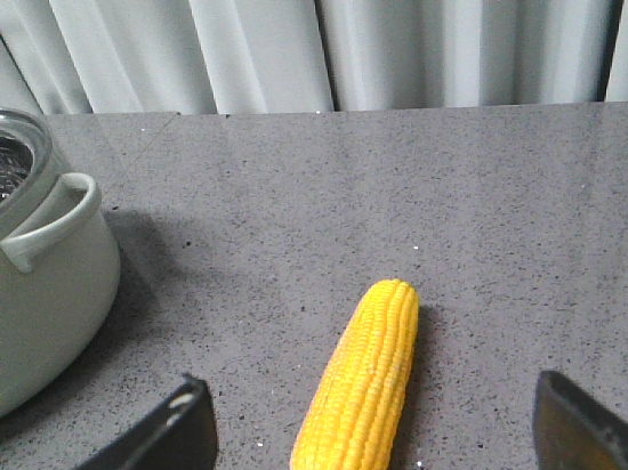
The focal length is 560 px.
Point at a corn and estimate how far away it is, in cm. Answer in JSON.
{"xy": [340, 455], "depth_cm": 27.9}
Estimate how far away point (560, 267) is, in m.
0.426
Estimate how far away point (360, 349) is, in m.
0.326
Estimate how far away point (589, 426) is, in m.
0.089
